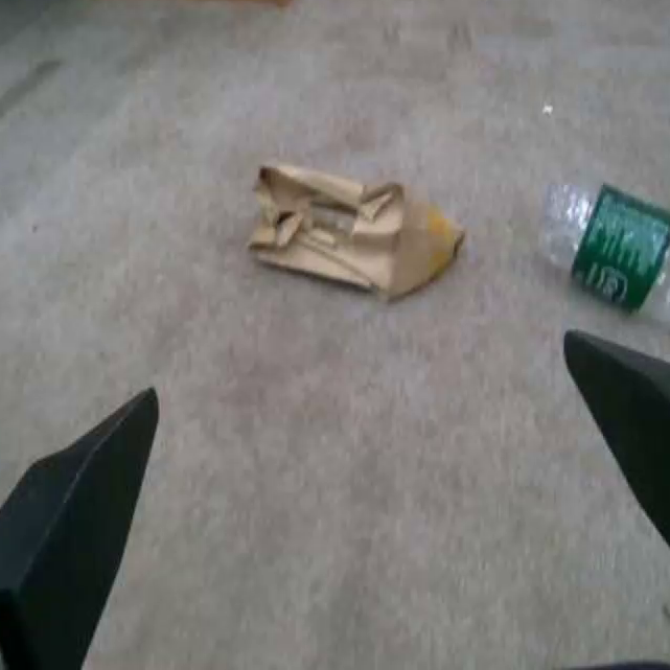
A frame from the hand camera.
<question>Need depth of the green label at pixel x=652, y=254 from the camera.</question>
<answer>Close to 34.9 cm.</answer>
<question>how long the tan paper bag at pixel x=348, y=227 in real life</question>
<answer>It comes to about 16.5 cm.</answer>
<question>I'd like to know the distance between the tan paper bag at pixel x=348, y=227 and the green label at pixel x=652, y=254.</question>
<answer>21.6 cm or so.</answer>
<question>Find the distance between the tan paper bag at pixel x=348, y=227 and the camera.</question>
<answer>40.9 cm or so.</answer>
